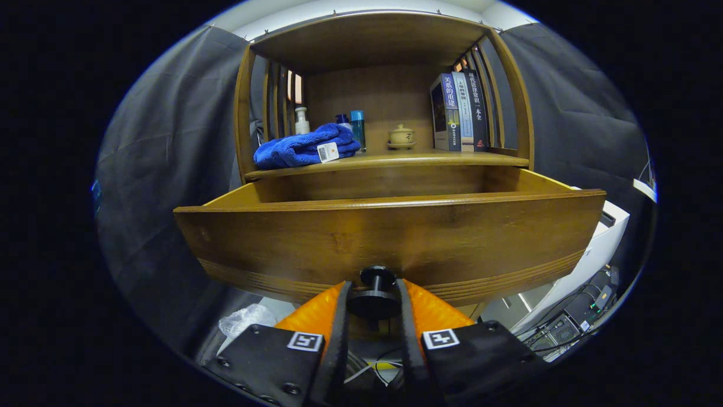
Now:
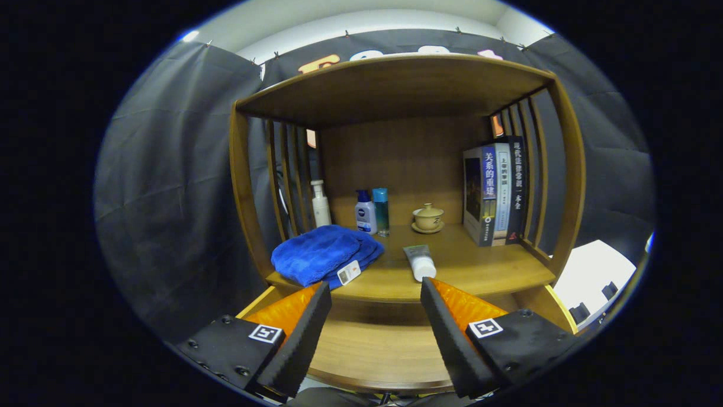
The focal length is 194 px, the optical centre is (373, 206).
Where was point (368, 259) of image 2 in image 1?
[346, 147]
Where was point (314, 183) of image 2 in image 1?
[298, 110]
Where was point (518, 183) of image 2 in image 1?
[476, 100]
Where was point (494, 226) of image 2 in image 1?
[460, 132]
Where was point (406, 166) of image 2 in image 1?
[380, 100]
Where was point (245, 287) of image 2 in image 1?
hidden
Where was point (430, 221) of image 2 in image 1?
[403, 135]
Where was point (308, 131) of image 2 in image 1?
[297, 76]
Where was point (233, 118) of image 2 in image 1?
[246, 53]
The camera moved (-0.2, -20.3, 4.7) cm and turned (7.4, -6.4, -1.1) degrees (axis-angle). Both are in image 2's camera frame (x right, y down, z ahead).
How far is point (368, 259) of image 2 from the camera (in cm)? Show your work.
In image 1: (346, 147)
Lens distortion: too large to triangulate
Estimated depth: about 36.2 cm
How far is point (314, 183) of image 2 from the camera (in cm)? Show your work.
In image 1: (298, 110)
Lens distortion: too large to triangulate
Estimated depth: about 52.3 cm
